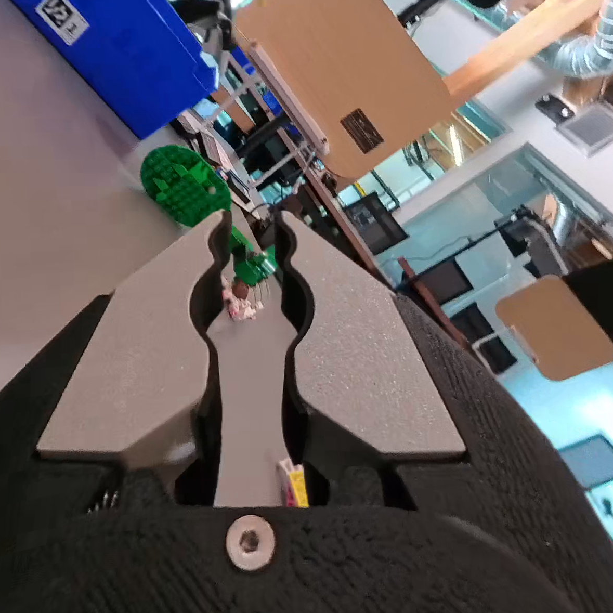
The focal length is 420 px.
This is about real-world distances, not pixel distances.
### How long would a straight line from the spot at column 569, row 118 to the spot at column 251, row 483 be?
roughly 4.573 metres

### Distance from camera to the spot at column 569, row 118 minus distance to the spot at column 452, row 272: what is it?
roughly 1.092 metres

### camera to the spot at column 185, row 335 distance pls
roughly 0.084 metres

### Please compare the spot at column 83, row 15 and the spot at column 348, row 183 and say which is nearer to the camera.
the spot at column 83, row 15

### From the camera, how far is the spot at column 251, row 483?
roughly 0.276 metres

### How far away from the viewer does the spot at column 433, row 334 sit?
roughly 0.090 metres

